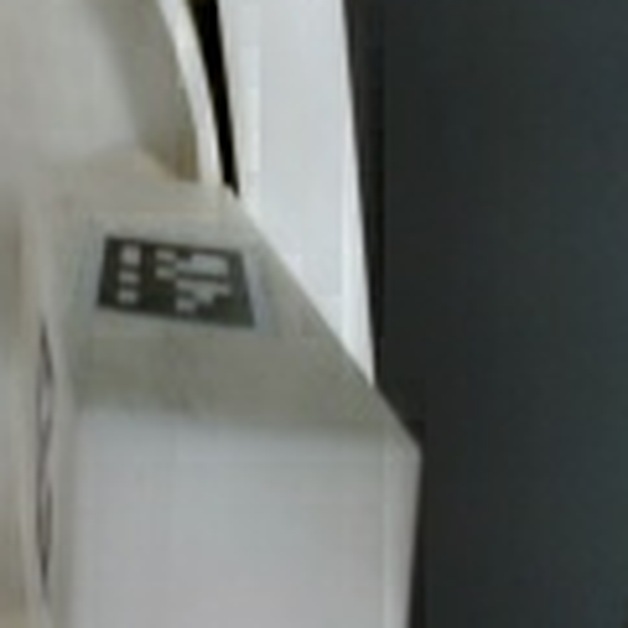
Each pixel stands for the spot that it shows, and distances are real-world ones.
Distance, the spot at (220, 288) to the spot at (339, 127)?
0.036m.
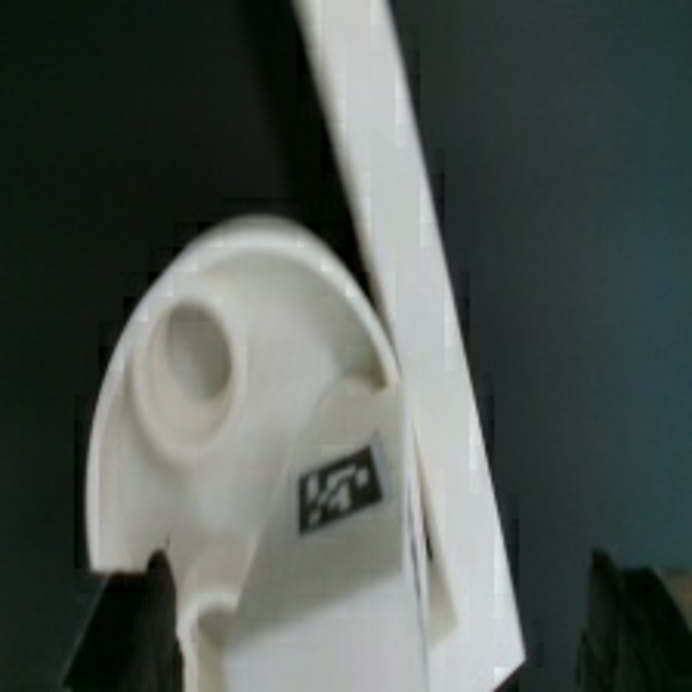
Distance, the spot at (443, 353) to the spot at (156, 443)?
0.098m.
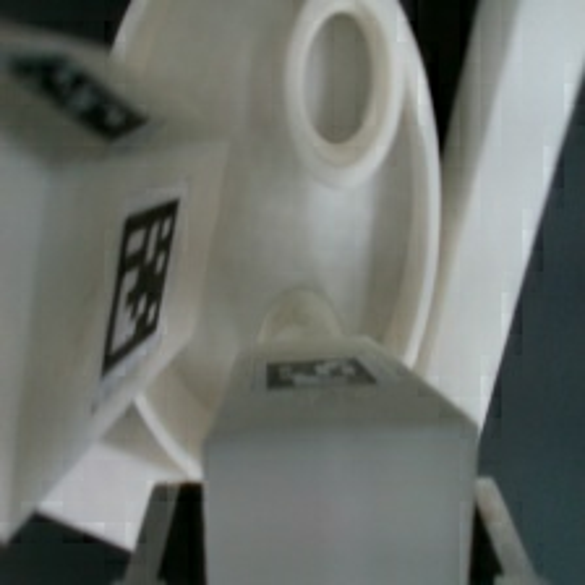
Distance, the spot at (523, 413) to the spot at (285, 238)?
0.099m.
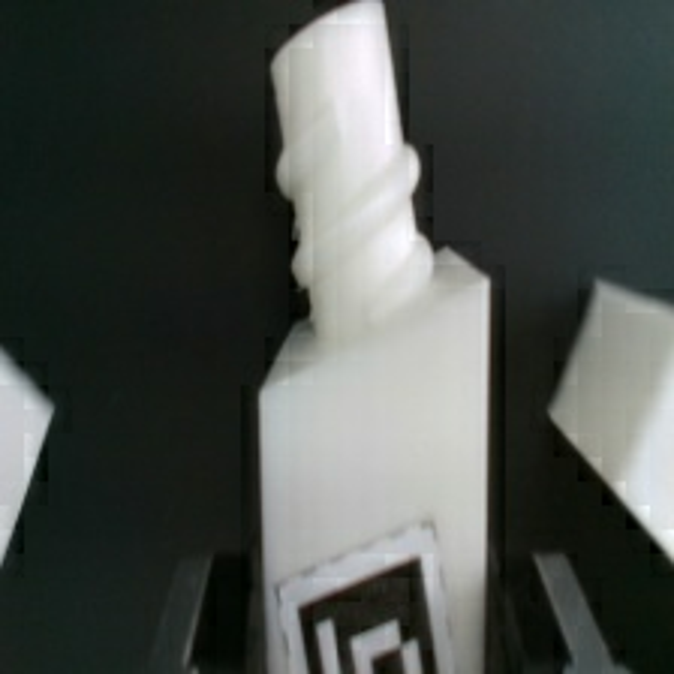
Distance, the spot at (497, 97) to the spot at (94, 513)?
0.113m.
